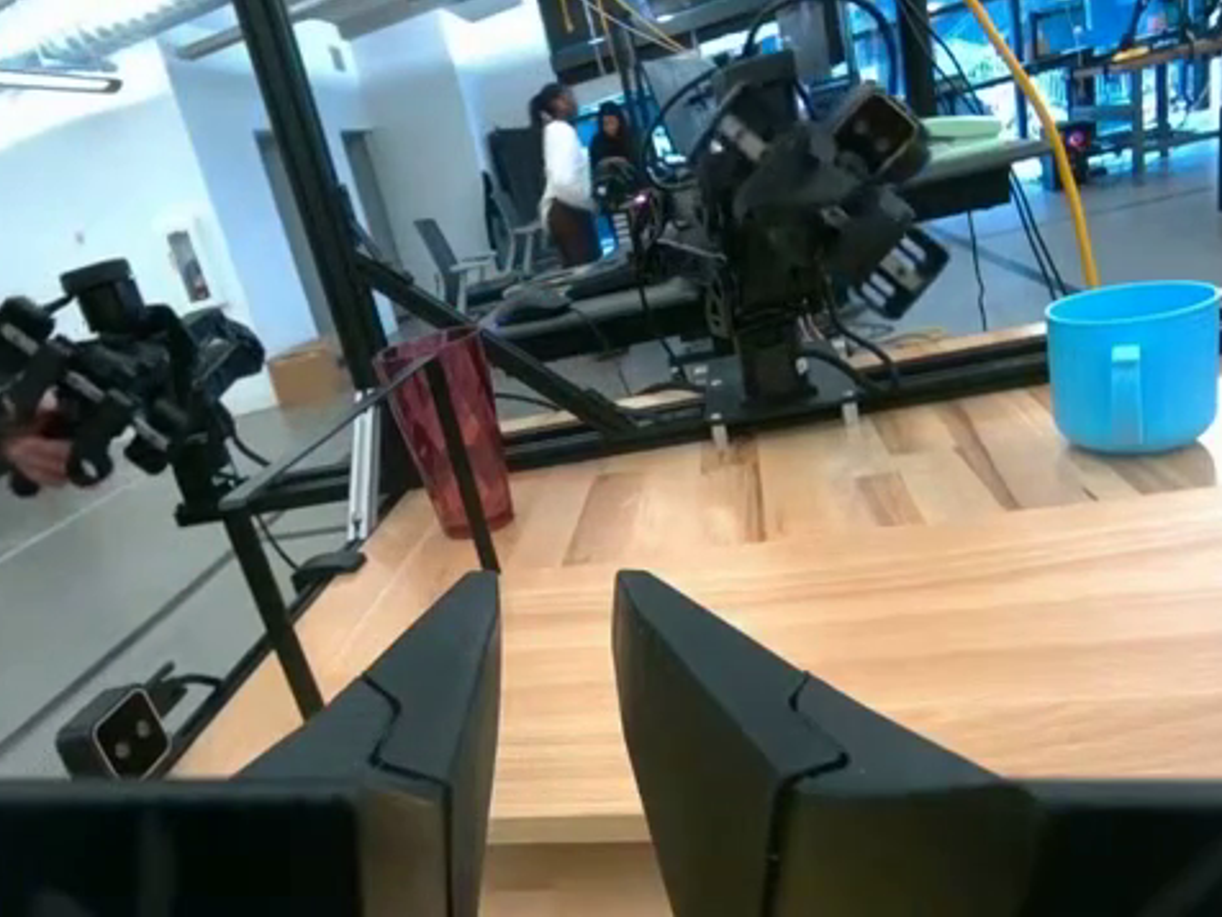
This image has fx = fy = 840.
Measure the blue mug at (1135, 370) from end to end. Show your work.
True size ≈ 11.1 cm
Edges: (1131, 283), (1140, 452)
Size in pixels = √((1140 - 1131)² + (452 - 283)²) = 169 px
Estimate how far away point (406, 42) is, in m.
4.627
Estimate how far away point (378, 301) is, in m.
0.835
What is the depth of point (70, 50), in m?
4.428
